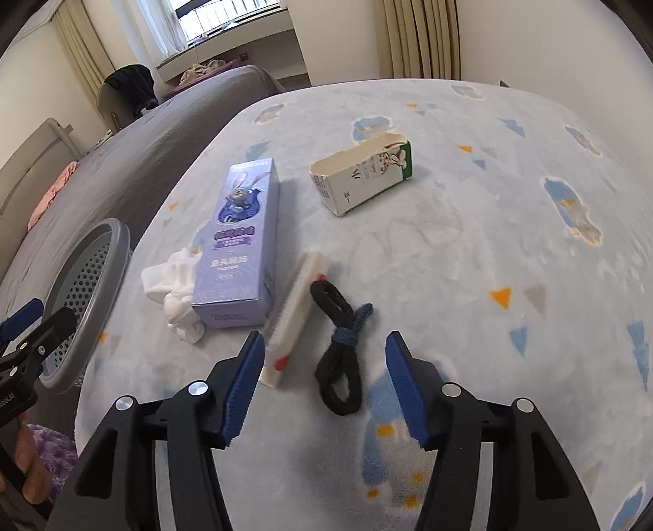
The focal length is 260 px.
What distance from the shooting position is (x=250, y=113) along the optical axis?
42.4cm

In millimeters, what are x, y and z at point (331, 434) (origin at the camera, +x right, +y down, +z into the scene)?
(3, 88, 117)

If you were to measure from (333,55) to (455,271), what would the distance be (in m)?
1.936

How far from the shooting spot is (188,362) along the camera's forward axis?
15.7 cm

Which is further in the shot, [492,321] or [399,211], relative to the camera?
[399,211]

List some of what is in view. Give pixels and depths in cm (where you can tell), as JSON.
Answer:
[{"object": "opened small carton", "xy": [362, 175], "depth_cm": 19.0}, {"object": "purple toothpaste box", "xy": [242, 239], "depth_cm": 16.5}, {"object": "black looped cord", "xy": [341, 358]}, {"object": "white tube", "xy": [294, 311], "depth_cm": 14.4}, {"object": "white crumpled cloth", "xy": [174, 286], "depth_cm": 16.4}]

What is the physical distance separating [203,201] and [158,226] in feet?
0.222

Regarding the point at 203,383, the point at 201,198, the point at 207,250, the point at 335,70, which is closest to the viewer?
the point at 203,383

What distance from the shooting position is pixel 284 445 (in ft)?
0.382

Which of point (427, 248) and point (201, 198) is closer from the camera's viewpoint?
point (427, 248)

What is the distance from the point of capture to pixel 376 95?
35.5cm

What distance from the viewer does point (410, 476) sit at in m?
0.094

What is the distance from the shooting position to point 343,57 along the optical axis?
140.6cm

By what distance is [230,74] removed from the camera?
761 millimetres

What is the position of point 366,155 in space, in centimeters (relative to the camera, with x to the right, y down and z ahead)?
(3.0, -8.4, 18.6)

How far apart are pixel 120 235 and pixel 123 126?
196.9 cm

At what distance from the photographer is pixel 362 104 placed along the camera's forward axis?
33.7 cm

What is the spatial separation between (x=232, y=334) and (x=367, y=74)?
1970 millimetres
